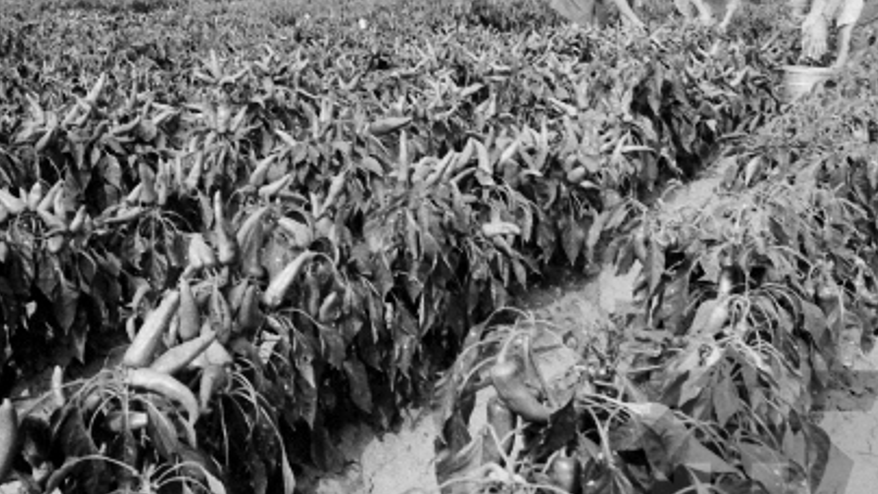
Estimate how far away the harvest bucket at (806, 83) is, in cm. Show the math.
Edges: (783, 72), (832, 72)
True size: about 32.2 cm
Size in the image = 832 - 783 = 49 px
Focal length: about 880 px
Depth = focal length * true size / size in the image = 880 * 32.2 / 49 = 578.3 cm
